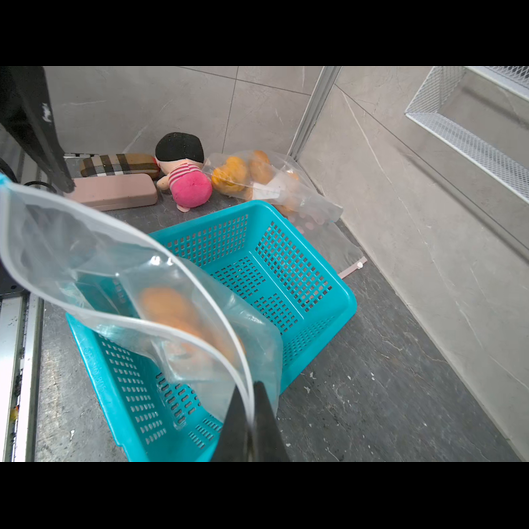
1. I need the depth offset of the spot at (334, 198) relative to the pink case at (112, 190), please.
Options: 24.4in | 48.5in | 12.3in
12.3in
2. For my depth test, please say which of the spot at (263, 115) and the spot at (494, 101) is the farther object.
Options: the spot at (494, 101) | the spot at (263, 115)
the spot at (263, 115)
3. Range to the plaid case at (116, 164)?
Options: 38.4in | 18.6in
18.6in
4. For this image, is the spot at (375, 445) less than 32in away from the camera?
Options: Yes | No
Yes
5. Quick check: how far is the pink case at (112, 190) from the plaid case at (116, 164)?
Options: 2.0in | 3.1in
3.1in
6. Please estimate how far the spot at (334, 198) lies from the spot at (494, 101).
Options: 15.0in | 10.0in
15.0in
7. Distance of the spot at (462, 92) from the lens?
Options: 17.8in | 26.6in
17.8in
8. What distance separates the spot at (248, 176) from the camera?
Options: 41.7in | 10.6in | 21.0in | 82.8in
21.0in
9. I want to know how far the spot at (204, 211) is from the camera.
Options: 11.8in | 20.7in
20.7in
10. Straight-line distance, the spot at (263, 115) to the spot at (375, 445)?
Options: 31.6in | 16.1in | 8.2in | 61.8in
31.6in
